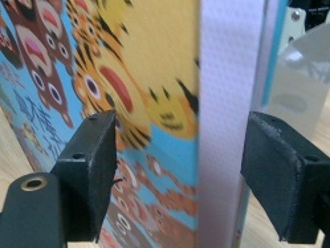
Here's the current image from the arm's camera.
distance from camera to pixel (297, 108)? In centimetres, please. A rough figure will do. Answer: 28 cm
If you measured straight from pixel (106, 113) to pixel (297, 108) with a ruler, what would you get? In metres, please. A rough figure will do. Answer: 0.24 m
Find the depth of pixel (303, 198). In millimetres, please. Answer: 73 mm
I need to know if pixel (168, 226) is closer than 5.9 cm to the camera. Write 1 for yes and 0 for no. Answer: 0
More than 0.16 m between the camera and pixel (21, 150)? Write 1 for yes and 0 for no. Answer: 1
